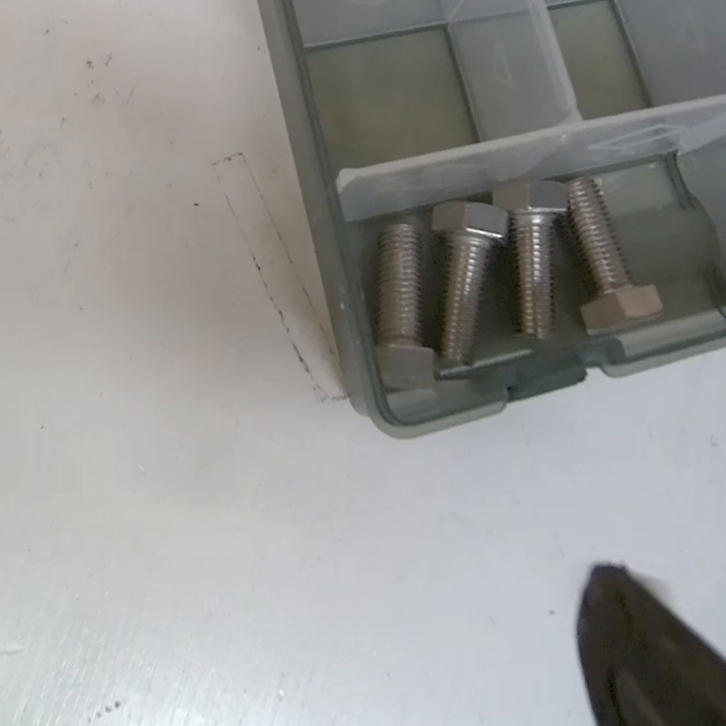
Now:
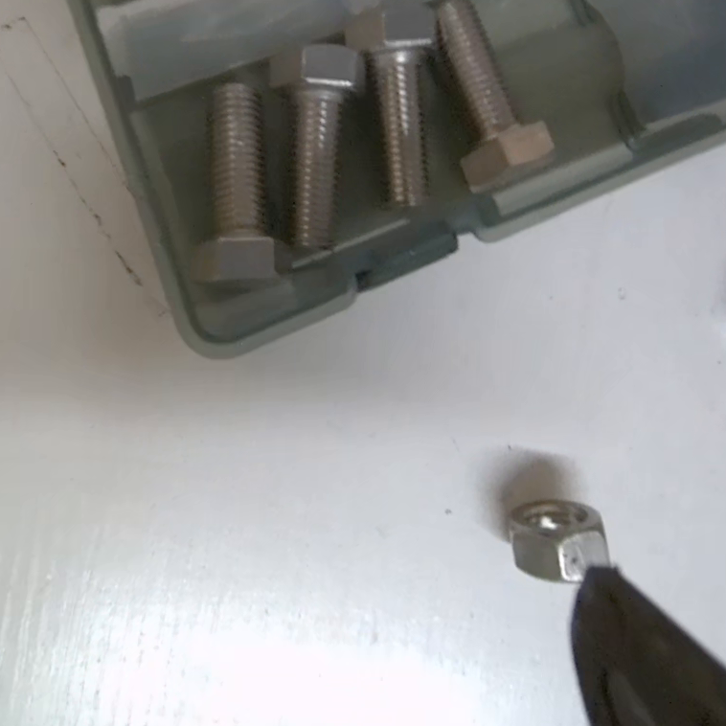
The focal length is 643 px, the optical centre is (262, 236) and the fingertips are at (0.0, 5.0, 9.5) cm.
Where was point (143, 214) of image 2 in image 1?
[341, 318]
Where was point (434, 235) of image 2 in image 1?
[569, 365]
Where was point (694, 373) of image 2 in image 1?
out of view
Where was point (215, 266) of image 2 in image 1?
[385, 365]
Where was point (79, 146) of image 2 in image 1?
[272, 255]
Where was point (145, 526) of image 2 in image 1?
[297, 580]
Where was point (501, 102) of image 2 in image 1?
[617, 265]
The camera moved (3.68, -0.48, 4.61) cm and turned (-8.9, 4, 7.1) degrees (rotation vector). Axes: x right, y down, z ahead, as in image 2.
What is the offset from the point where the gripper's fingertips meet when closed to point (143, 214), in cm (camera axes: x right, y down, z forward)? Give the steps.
Match in image 1: (341, 318)
Lens distortion: small
Corrected for the turn = (341, 318) rotated by (8.9, -4, -7.1) degrees = (299, 210)
Disparity in x = 299 − 143 = 156 px
Pixels from centre = 299 − 262 = 37 px
Depth = (focal length × move right − pixels from centre × move ahead) ÷ disparity = (643 × 3.68 − 37 × 4.61) ÷ 156 = (2366.24 − 170.57) ÷ 156 = 2195.67 ÷ 156 = 14.1 cm
Right of the camera = (x − centre x) × depth ÷ focal length = (143 − 262) × 14.1 ÷ 643 = -2.6 cm
Down from the camera = (y − centre y) × depth ÷ focal length = (214 − 236) × 14.1 ÷ 643 = -0.5 cm
From the fingertips = (right, down, depth) − fingertips = (-2.6, -0.5, 14.1) − (0.0, 5.0, 9.5) = (-2.6, -5.5, 4.6) cm
Between the fingers? no
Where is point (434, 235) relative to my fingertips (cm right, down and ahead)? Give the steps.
Match in image 1: (569, 365)
Lens distortion: small
Corrected for the turn = (569, 365) rotated by (8.9, -4, -7.1) degrees = (519, 227)
Disparity in x = 519 − 434 = 85 px
Pixels from centre = 519 − 262 = 257 px
Depth = (focal length × move right − pixels from centre × move ahead) ÷ disparity = (643 × 3.68 − 257 × 4.61) ÷ 85 = (2366.24 − 1184.77) ÷ 85 = 1181.47 ÷ 85 = 13.9 cm
Right of the camera = (x − centre x) × depth ÷ focal length = (434 − 262) × 13.9 ÷ 643 = 3.7 cm
Down from the camera = (y − centre y) × depth ÷ focal length = (235 − 236) × 13.9 ÷ 643 = 0.0 cm
From the fingertips = (right, down, depth) − fingertips = (3.7, 0.0, 13.9) − (0.0, 5.0, 9.5) = (3.7, -5.0, 4.4) cm
Between the fingers? no
